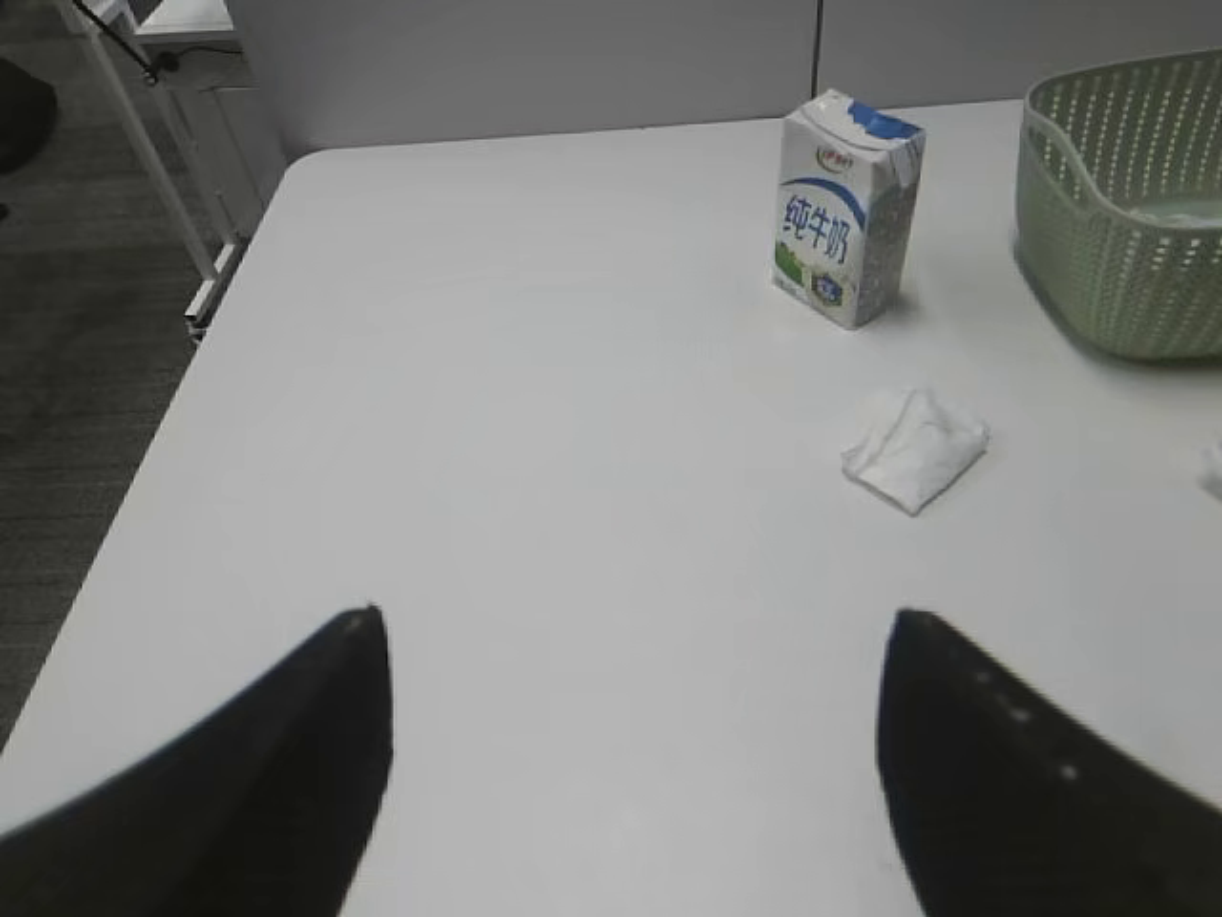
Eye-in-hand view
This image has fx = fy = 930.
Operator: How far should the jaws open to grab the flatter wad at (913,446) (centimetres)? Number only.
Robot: 5.2
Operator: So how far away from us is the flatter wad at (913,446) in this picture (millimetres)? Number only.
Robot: 428
